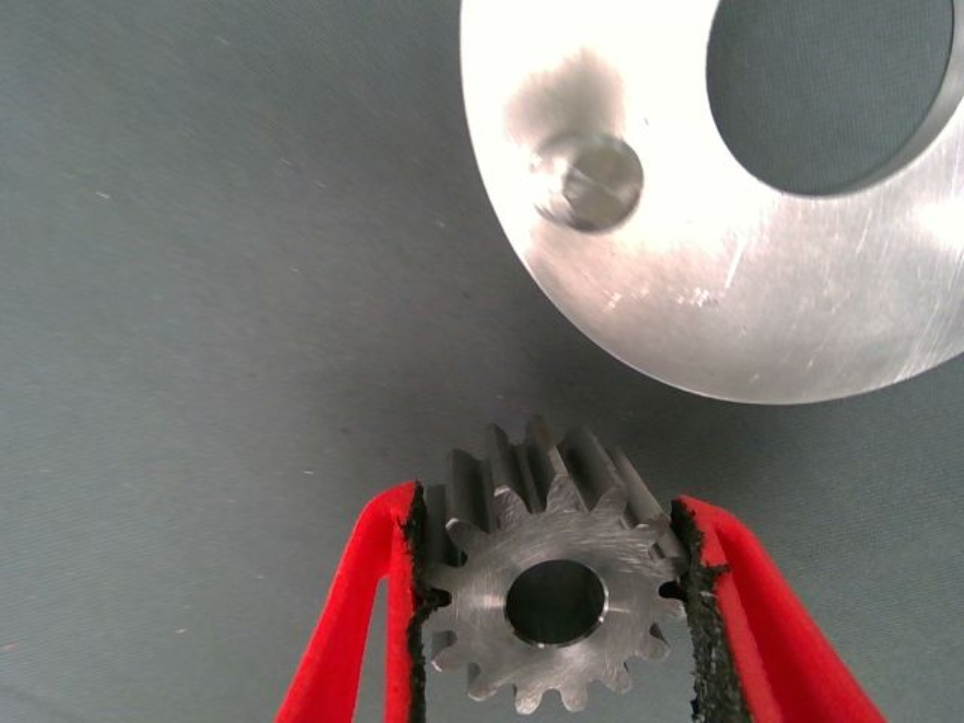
After rotating the frame by 180°, which direction from the disc at x=708, y=255, right or left, would you look to find the planetary gear at x=555, y=603?
A) left
B) right
B) right
Which sideways nudge to the planetary gear at x=555, y=603 is the risky one with the disc at x=708, y=255 nearby, right or left from the camera's view?
A) left
B) right
B) right
